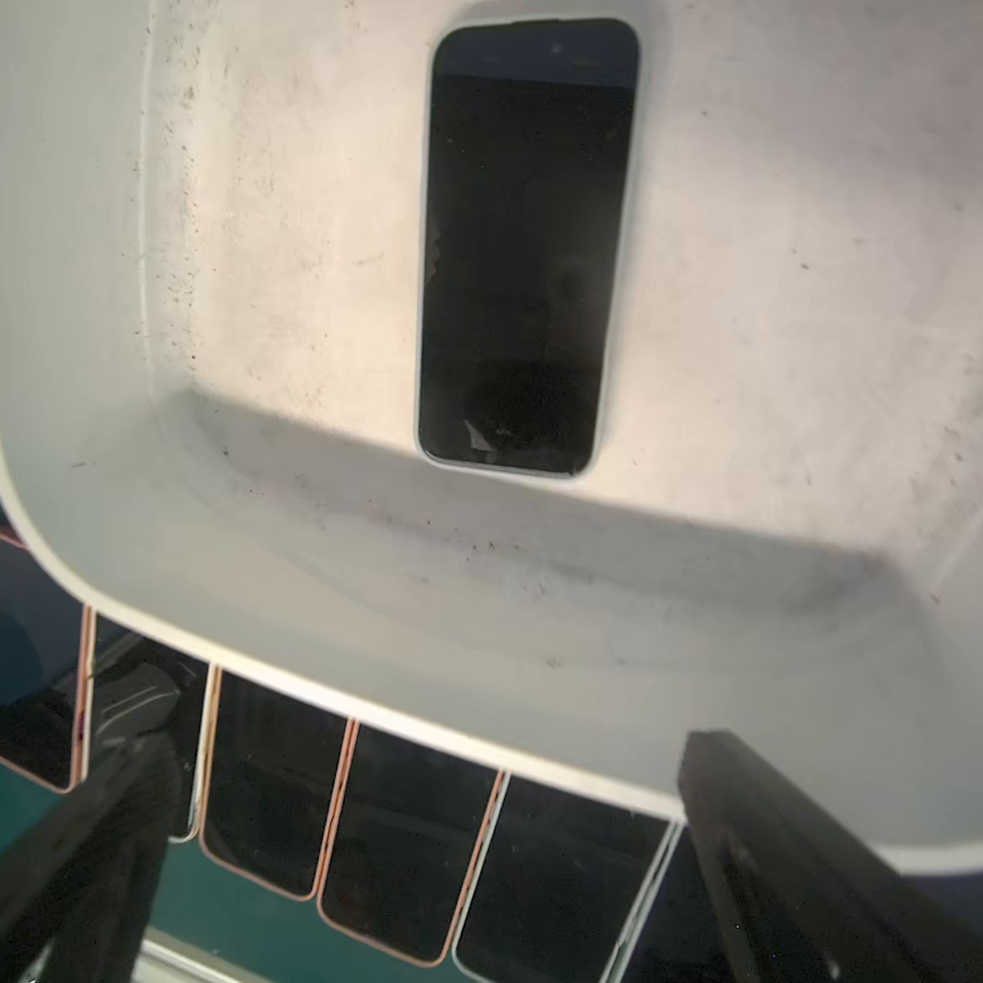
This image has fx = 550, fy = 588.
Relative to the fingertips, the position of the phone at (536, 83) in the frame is higher.
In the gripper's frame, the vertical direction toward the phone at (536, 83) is up.
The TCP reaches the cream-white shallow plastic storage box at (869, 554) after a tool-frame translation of 160 mm right, 26 mm down and 107 mm forward.
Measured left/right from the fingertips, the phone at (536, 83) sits 35 mm right.
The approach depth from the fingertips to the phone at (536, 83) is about 162 mm.
